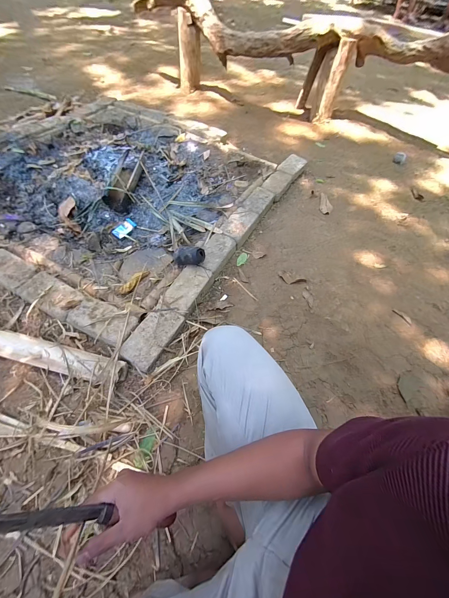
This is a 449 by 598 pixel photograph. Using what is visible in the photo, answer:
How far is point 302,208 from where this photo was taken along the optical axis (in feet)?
4.523

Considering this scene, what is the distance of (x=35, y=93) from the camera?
2.027 m

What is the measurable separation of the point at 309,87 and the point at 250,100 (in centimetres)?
51.2

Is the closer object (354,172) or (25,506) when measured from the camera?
(25,506)

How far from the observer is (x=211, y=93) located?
2.276m

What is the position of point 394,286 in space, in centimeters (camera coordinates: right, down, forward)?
(72.0, -5.1, 109.8)

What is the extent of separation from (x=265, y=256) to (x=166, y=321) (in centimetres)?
55.1

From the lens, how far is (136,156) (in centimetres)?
135.8

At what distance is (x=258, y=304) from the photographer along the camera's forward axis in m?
1.002

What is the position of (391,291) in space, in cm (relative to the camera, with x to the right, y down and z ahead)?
(69.4, -3.3, 108.0)

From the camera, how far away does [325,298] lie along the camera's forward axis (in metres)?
1.035

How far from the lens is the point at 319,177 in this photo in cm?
160.6

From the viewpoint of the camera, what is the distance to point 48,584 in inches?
21.48

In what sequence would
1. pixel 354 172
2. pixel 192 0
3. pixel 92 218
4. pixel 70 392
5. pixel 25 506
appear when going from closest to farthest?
pixel 25 506, pixel 70 392, pixel 92 218, pixel 354 172, pixel 192 0

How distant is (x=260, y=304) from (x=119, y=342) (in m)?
0.517

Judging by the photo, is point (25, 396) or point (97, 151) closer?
point (25, 396)

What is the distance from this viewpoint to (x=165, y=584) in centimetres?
45.5

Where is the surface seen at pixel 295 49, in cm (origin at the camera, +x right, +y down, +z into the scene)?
(47.6, -167.5, 174.3)

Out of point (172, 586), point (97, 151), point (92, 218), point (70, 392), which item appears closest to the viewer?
point (172, 586)

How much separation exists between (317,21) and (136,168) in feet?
5.492

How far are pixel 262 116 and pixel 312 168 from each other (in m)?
0.889

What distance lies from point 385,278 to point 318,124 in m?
1.616

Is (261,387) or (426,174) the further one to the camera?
(426,174)
